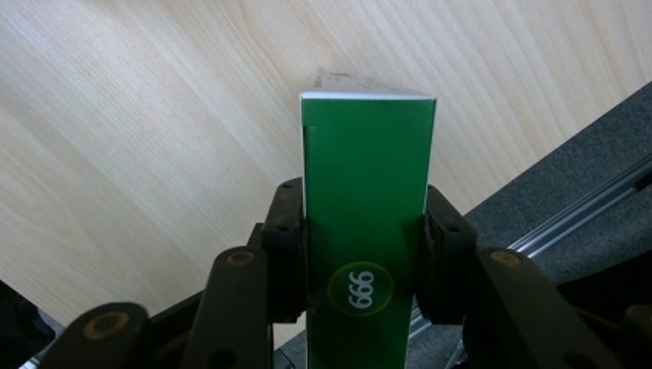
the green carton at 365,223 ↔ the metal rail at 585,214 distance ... 1.190 meters
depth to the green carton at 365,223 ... 0.082 meters
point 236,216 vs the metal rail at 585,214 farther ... the metal rail at 585,214
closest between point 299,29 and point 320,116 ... point 320,116
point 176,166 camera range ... 0.216 meters
